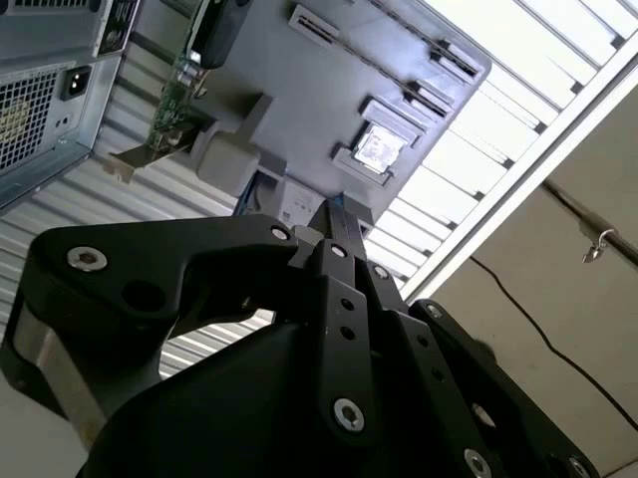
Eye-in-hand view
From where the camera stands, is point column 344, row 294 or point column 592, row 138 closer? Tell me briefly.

Point column 344, row 294, I think.

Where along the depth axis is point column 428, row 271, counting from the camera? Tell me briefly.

I'd say 0.434 m.

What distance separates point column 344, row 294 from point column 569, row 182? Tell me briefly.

Somewhere around 1.412 m.

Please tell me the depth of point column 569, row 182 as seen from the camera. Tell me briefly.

The camera is 1.246 m from point column 569, row 182.

